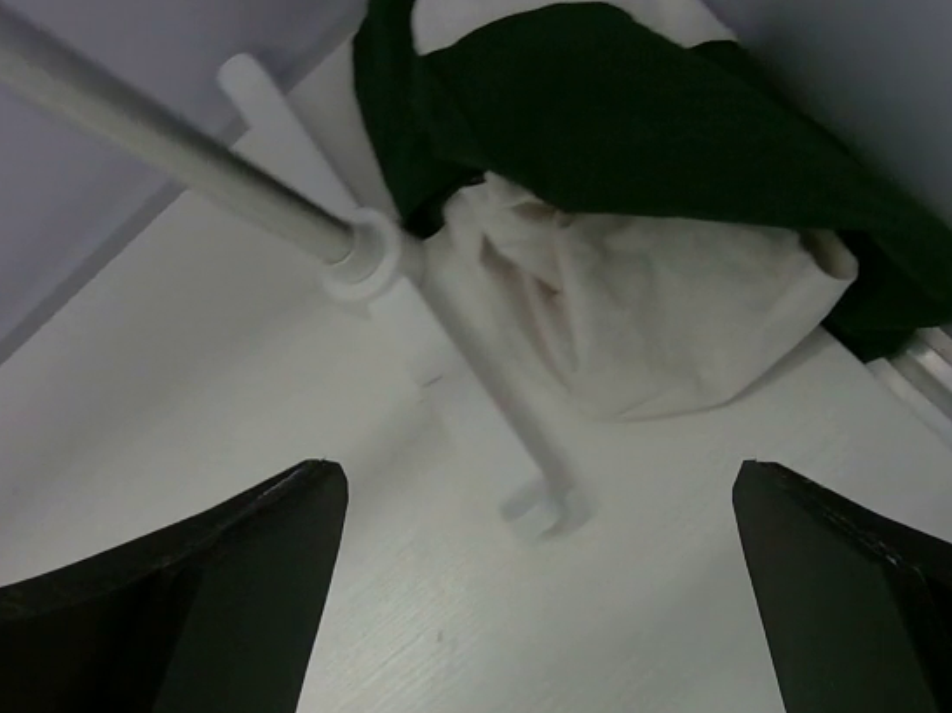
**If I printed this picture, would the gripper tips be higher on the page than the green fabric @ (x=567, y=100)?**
No.

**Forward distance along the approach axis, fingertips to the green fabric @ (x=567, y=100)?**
The fingertips would draw level with the green fabric @ (x=567, y=100) after a forward move of 18.2 cm.

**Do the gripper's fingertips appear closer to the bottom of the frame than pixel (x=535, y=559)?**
No.

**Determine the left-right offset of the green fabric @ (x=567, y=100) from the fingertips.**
With respect to the gripper tips, the lateral displacement of the green fabric @ (x=567, y=100) is 1.1 cm to the right.

